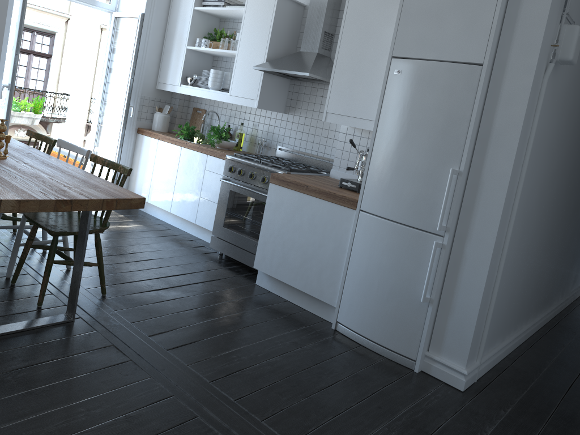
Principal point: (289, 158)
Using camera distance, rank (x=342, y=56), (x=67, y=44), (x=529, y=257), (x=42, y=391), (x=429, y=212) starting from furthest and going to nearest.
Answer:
(x=67, y=44), (x=342, y=56), (x=529, y=257), (x=429, y=212), (x=42, y=391)

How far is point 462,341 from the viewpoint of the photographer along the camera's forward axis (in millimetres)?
2824

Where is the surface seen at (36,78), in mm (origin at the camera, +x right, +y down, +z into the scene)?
(-6423, -2017, 12639)

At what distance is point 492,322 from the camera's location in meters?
3.04

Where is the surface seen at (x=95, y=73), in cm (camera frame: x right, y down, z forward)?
(-532, -230, 1364)

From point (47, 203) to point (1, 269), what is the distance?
119 cm

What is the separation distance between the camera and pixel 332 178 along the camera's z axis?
4.16 metres

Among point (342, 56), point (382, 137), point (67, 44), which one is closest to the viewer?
point (382, 137)

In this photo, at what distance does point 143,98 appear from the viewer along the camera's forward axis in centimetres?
542

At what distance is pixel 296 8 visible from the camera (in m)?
4.62

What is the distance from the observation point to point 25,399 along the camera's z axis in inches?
79.3

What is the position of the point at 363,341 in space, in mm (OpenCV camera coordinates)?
(459, 1151, 3124)

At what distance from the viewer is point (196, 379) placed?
240 cm

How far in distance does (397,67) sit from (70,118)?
12.1 metres

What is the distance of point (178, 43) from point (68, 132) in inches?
367

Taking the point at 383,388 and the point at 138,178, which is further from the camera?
the point at 138,178

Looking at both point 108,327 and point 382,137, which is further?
point 382,137

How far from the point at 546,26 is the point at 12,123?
1265 centimetres

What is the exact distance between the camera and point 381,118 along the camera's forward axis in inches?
124

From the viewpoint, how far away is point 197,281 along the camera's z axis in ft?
12.1

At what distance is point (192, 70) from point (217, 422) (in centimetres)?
387

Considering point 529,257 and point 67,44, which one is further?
point 67,44

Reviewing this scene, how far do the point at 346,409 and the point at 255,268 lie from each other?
174cm
